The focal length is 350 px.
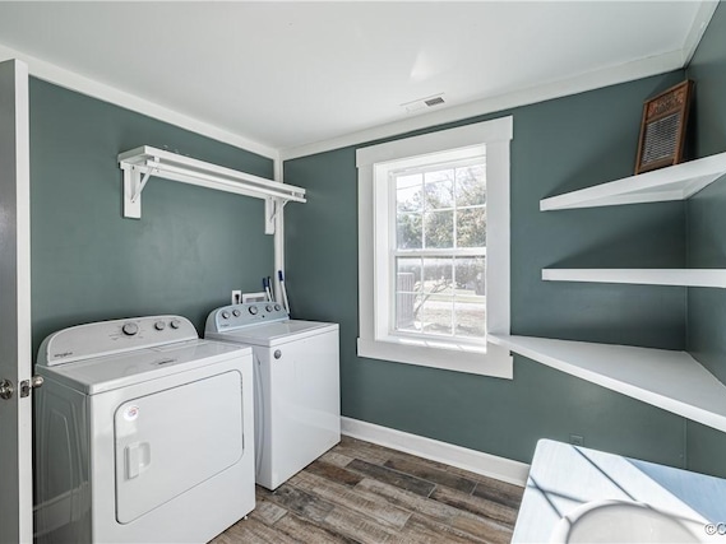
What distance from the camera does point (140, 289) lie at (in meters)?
2.18

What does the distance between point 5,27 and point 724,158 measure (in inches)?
107

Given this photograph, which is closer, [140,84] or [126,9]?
[126,9]

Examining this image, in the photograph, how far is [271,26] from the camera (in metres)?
1.49

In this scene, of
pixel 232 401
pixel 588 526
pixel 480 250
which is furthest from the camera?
pixel 480 250

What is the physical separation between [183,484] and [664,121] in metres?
2.68

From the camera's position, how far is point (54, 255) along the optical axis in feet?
6.02

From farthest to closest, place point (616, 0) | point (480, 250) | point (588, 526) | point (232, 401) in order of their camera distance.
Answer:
point (480, 250)
point (232, 401)
point (616, 0)
point (588, 526)

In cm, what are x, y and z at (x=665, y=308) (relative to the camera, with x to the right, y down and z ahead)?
(146, 18, 165)

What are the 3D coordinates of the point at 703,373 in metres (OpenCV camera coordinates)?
(1.27, 0.38, 1.27)

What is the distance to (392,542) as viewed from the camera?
5.49 feet

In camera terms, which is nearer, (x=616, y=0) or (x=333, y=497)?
(x=616, y=0)

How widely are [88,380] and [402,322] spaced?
6.09 ft

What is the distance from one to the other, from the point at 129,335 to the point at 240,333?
58 cm

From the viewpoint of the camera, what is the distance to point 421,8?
1.37 metres

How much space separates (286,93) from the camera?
207cm

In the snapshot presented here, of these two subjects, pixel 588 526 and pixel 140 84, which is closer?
pixel 588 526

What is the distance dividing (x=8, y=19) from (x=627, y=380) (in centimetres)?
277

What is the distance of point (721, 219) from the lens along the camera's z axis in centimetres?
117

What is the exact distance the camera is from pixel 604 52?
1.65 meters

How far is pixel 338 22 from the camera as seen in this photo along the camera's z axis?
1.46 metres

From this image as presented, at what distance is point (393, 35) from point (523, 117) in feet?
3.10

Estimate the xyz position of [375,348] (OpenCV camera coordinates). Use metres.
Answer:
(0.10, 0.56, 2.58)
